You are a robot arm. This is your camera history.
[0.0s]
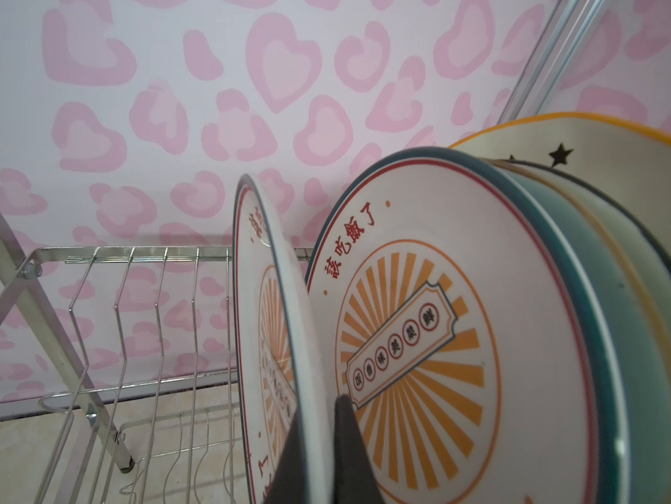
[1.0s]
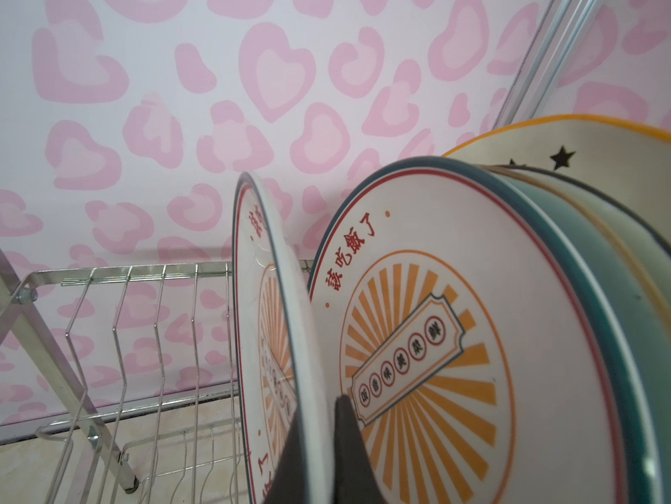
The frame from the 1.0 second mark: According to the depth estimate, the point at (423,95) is 33cm from the camera.
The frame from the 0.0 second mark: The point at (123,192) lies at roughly 29cm from the camera.
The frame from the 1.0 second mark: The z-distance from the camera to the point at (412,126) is 35cm.
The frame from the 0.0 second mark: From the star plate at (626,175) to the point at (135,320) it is 50cm.
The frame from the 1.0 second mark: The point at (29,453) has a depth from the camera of 35cm.
